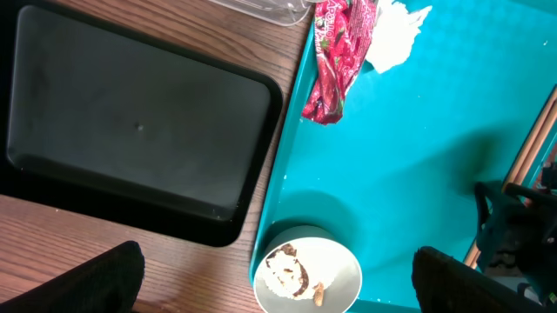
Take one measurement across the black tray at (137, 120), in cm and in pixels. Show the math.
Physical size ≈ 19.3 cm
Edges: (100, 217), (145, 35)
Size in the image = √((145 − 100)² + (217 − 35)²) = 187 px
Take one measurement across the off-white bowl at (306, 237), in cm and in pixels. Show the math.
Physical size ≈ 11.9 cm
Edges: (257, 269), (360, 269)
Size in the image = 360 − 257 = 103 px
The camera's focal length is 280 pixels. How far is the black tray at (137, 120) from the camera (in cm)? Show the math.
Distance = focal length × physical size ÷ size in the image = 280 × 19.3 ÷ 187 = 28.9 cm
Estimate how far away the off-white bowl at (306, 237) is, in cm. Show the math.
Distance = focal length × physical size ÷ size in the image = 280 × 11.9 ÷ 103 = 32.3 cm
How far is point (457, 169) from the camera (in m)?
0.336
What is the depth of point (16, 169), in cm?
29.9
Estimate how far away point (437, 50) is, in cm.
29.4
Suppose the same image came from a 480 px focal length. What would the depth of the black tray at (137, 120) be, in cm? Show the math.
Distance = focal length × physical size ÷ size in the image = 480 × 19.3 ÷ 187 = 49.5 cm
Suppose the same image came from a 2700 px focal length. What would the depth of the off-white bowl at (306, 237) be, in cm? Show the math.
Distance = focal length × physical size ÷ size in the image = 2700 × 11.9 ÷ 103 = 311.9 cm
